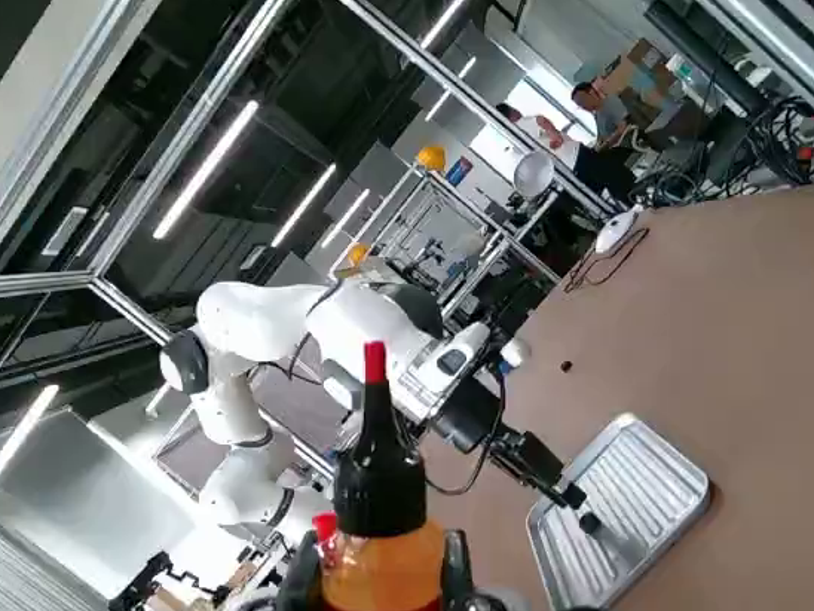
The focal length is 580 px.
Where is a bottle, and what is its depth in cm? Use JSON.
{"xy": [383, 565], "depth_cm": 12.5}
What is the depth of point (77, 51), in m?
1.158
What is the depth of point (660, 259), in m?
1.090
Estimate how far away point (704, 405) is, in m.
0.618
